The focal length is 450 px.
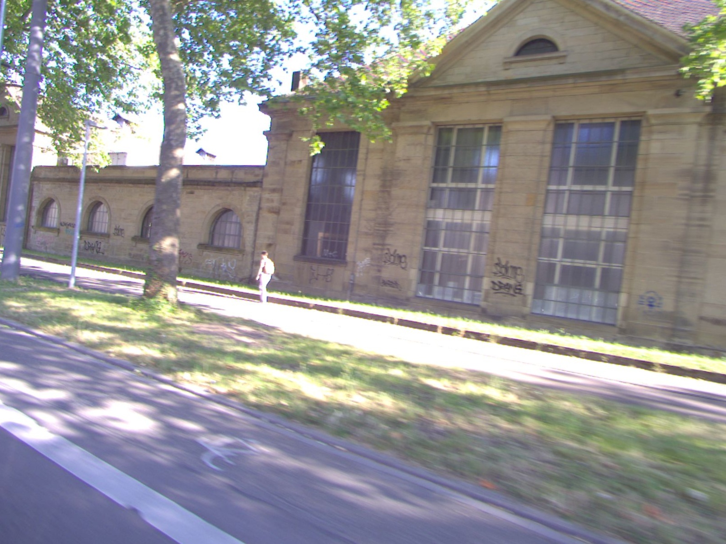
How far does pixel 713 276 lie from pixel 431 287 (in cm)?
831

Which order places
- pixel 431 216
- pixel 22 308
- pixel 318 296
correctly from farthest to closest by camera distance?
pixel 318 296 → pixel 431 216 → pixel 22 308

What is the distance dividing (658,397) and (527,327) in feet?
22.3

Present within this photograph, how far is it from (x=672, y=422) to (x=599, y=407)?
0.87 meters

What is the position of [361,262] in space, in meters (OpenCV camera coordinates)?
(-0.08, -0.36, 17.87)

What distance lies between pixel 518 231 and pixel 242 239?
1232 centimetres

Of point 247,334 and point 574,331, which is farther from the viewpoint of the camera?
point 574,331

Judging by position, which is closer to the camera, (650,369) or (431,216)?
(650,369)

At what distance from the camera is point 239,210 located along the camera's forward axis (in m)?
21.1

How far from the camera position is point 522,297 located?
48.5ft

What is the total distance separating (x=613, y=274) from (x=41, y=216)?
33.0 m

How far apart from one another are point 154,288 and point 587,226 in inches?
505

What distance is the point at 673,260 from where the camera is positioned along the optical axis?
511 inches

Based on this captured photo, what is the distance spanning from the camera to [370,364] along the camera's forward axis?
24.3 feet

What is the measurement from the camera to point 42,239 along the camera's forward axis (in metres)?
28.7

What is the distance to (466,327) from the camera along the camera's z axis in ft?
41.8

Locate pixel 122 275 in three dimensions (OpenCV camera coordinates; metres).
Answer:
(-10.48, 0.15, 19.30)

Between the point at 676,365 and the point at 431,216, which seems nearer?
the point at 676,365

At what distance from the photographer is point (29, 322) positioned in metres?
7.89

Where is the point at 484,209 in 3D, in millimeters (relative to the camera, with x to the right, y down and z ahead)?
(4270, -2121, 15888)

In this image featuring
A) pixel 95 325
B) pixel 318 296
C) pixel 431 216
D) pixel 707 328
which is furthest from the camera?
pixel 318 296

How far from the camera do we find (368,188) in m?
17.9

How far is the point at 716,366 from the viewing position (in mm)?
10154
